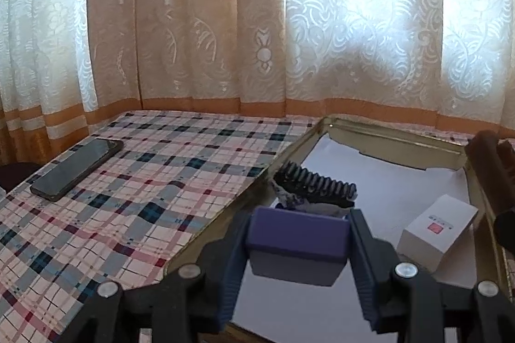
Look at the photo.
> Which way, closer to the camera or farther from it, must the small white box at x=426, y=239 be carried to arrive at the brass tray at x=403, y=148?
Farther.
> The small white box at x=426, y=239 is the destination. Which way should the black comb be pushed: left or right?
Right.
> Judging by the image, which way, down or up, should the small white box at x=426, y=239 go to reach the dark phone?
Up.
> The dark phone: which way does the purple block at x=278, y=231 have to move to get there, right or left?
Left.
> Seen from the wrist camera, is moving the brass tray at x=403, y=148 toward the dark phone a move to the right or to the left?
Left.
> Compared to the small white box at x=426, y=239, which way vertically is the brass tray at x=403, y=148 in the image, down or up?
Up.
